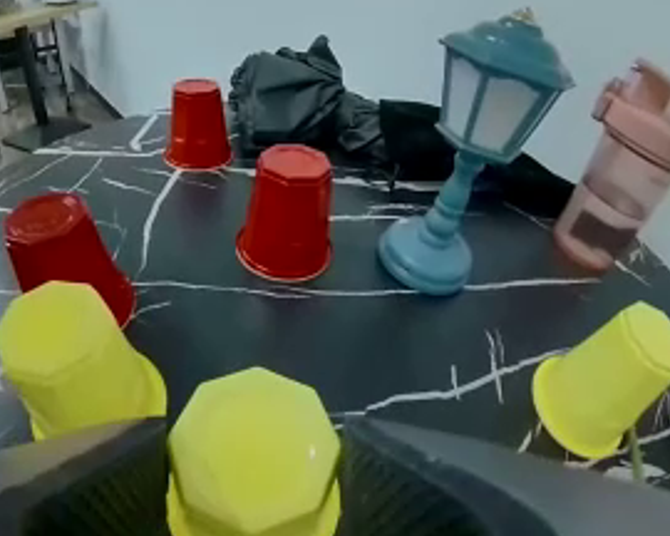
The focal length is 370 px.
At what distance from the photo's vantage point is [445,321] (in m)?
0.27

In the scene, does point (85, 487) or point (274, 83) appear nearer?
point (85, 487)

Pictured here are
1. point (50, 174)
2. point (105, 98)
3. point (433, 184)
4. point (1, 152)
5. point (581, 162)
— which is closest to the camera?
point (50, 174)

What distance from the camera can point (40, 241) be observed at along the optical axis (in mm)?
145

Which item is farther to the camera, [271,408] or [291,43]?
[291,43]

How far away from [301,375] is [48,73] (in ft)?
11.15

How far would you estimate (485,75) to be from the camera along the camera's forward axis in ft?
0.60

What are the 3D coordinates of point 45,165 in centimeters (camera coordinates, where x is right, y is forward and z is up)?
(-30.1, 30.9, 10.7)

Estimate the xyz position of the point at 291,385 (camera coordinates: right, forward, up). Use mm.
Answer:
(-12, 104, -34)

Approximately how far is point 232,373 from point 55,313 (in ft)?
0.35

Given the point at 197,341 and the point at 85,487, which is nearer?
the point at 85,487

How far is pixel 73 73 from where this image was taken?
2183mm

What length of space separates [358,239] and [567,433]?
204 mm

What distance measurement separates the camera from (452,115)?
21.8 cm

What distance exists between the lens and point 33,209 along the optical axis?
157 mm

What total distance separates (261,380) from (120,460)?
0.144ft

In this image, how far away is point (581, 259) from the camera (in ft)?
1.17

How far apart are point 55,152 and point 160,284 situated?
0.25 metres

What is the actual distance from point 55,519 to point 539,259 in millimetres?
388

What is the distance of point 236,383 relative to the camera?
101 millimetres

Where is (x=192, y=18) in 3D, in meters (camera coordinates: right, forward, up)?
(-0.410, 0.940, 0.770)

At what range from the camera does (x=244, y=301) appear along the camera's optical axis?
9.67 inches

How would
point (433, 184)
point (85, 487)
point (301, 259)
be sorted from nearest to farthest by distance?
point (85, 487), point (301, 259), point (433, 184)
